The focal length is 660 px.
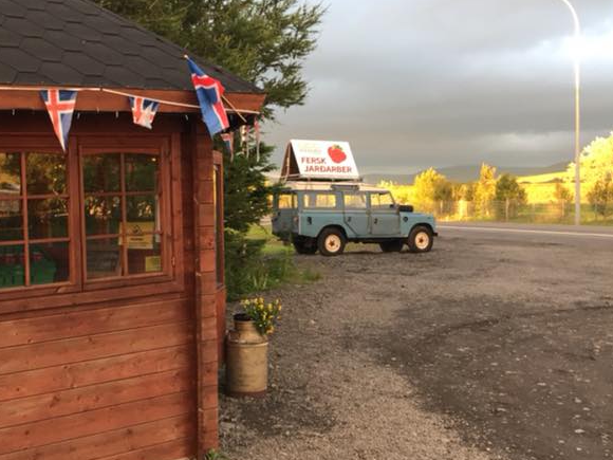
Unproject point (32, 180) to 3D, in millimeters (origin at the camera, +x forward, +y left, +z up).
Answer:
(4036, 1733, 315)

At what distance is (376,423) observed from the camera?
231 inches

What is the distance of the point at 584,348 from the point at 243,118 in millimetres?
5777

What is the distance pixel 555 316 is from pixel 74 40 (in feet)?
28.4

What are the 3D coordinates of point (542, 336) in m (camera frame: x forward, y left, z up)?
(9.26, -3.18, -1.45)

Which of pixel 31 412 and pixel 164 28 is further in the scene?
pixel 164 28

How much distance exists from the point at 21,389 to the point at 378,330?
20.8 feet

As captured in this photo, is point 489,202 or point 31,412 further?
point 489,202

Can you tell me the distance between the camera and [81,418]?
4312 millimetres

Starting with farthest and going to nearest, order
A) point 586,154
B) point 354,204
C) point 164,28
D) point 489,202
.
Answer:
point 586,154, point 489,202, point 354,204, point 164,28

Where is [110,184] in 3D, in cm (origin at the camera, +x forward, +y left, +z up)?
(437, 133, 31)

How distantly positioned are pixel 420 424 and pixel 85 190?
3522mm

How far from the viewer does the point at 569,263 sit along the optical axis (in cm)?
1709

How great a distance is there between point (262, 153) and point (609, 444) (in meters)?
7.88

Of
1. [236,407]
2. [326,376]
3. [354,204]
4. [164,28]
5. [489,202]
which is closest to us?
[236,407]

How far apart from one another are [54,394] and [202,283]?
125cm

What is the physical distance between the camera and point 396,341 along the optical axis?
357 inches

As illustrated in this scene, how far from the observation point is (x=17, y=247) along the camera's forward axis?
4.03m

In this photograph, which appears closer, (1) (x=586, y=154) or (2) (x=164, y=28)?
(2) (x=164, y=28)

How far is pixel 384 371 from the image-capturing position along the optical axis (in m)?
7.57

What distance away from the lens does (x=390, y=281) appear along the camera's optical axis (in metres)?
14.3

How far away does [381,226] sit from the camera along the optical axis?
19.5 meters

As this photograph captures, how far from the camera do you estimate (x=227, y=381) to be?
6472 millimetres
